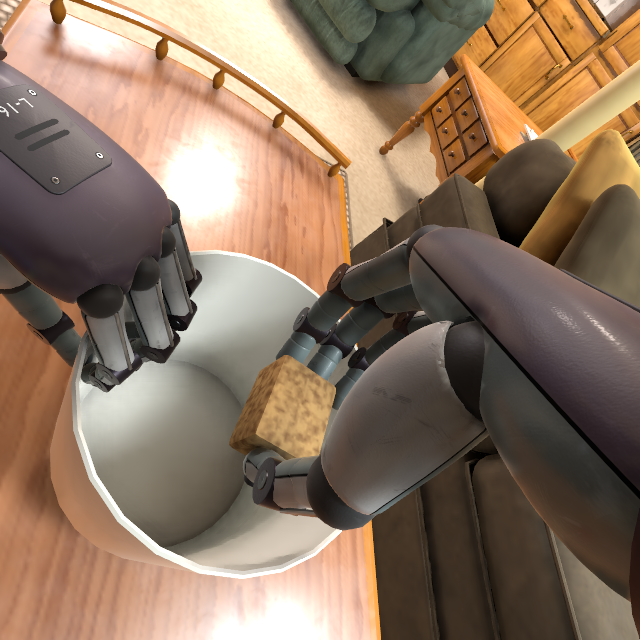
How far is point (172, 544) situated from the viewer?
31.0 centimetres

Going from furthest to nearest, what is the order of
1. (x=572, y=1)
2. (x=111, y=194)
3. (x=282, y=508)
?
(x=572, y=1) → (x=111, y=194) → (x=282, y=508)

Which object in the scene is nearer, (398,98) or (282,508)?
(282,508)

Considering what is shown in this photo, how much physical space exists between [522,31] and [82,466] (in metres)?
3.397

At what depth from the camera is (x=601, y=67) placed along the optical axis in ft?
7.239

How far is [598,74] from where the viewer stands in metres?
2.219

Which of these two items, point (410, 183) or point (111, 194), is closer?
point (111, 194)

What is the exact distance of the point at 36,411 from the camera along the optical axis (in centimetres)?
32.8

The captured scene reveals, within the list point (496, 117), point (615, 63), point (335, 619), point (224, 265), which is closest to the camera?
point (224, 265)

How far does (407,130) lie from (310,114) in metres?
0.428

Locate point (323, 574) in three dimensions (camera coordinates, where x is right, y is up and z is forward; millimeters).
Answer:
(4, -278, 417)

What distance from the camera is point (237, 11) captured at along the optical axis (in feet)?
5.056

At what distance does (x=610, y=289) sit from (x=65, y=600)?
0.859 meters

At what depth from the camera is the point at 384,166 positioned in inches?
68.78

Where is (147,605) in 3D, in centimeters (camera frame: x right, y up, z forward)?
(-14.4, -23.8, 31.9)

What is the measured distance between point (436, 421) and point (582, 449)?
2.9cm

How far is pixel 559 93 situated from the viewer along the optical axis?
237.5 centimetres

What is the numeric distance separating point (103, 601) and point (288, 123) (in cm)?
147.8

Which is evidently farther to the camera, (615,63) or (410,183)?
(615,63)

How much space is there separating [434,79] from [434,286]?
329.4 centimetres

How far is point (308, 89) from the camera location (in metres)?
1.623

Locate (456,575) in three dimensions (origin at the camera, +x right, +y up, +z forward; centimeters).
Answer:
(24.6, -46.1, 69.0)

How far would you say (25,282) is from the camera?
194 millimetres
